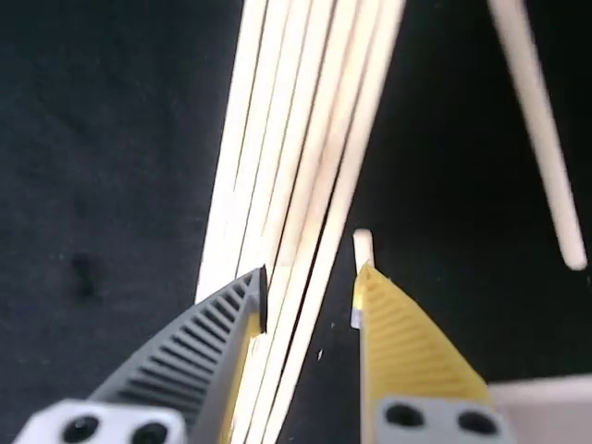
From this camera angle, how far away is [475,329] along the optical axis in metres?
0.145

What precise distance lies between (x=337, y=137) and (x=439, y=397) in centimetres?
7.2

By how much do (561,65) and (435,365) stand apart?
3.47 inches

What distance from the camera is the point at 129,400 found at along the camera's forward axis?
78mm

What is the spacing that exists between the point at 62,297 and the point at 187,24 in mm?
97

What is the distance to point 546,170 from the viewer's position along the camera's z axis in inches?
4.90

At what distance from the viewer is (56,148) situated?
0.125 meters

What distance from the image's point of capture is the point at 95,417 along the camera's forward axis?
71mm

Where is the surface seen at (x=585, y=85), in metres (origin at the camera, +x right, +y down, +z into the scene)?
(0.082, -0.036, 0.116)

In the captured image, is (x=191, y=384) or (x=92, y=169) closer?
(x=191, y=384)

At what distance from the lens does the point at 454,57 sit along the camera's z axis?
0.373ft

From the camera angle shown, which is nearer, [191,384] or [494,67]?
[191,384]

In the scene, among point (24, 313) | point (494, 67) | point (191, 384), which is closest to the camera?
point (191, 384)

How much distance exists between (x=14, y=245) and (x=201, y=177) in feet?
0.217

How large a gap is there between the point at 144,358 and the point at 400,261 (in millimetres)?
83

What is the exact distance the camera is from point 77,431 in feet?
0.227

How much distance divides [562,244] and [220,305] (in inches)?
4.24

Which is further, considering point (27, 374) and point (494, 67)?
point (27, 374)

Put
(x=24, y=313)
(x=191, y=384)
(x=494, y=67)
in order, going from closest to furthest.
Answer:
1. (x=191, y=384)
2. (x=494, y=67)
3. (x=24, y=313)

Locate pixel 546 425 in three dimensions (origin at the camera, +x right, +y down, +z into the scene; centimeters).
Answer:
(9.9, 7.9, 15.9)

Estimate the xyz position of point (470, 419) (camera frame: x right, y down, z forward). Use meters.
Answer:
(0.031, 0.035, 0.072)

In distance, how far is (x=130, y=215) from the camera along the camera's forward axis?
0.132 m

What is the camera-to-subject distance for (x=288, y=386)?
0.154 m
